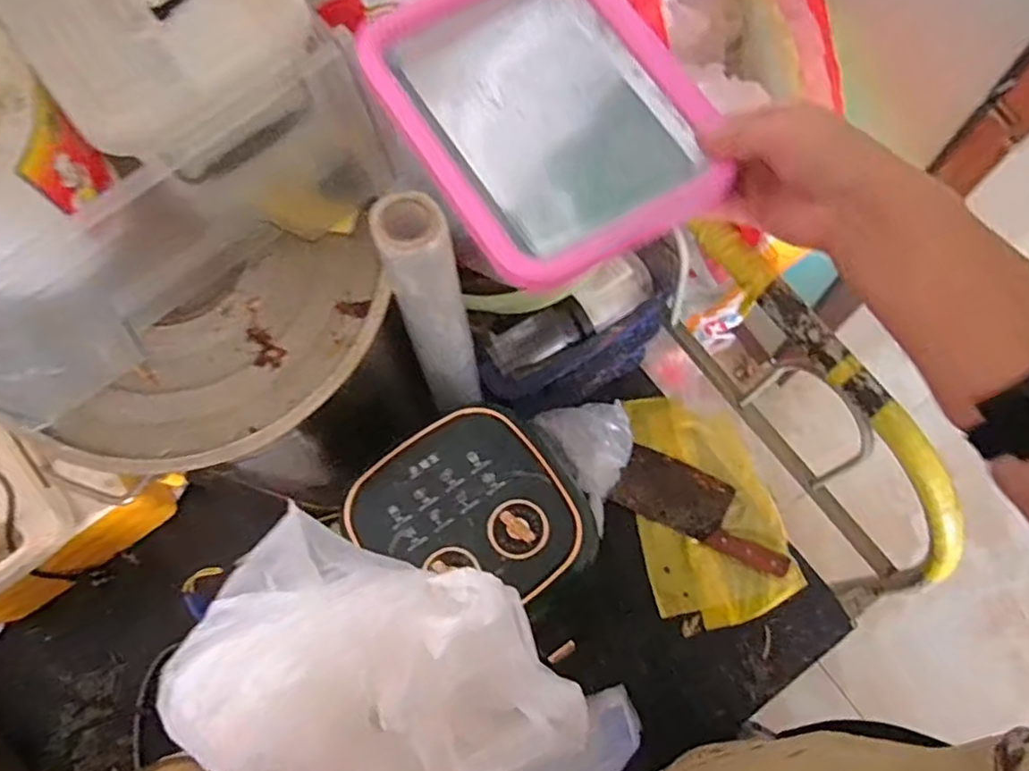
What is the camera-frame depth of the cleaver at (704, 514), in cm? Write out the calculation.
Edges: (618, 480), (793, 563)
True span across the view ≈ 29.3 cm
Span in the image = √((793 - 618)² + (563 - 480)²) = 194 px
Focal length ≈ 640 px
Depth = focal length · true span / span in the image = 640 · 29.3 / 194 = 96.7 cm
